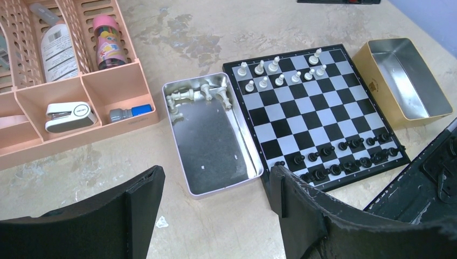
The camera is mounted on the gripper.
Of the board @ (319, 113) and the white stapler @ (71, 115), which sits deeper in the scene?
board
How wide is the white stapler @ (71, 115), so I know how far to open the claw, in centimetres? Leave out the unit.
4.0
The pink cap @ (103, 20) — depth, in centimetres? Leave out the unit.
41.8
